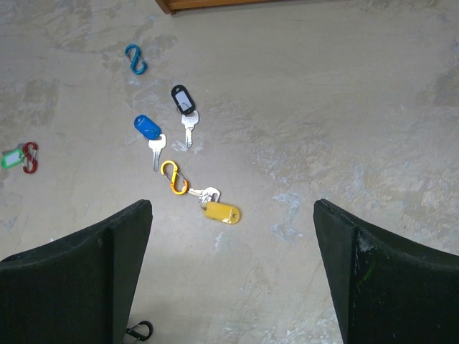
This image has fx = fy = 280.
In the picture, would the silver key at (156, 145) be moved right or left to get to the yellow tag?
right
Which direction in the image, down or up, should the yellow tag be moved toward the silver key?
up
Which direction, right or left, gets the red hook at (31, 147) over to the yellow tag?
right
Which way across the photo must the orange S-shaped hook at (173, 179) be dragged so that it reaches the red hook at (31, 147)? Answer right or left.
left
